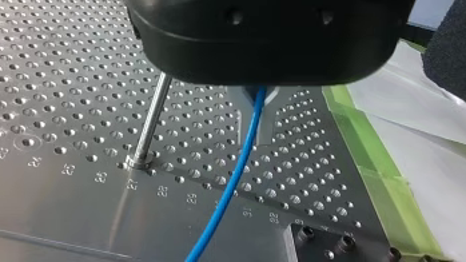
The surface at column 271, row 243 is 0 mm above the tabletop.
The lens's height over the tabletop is 188 mm.
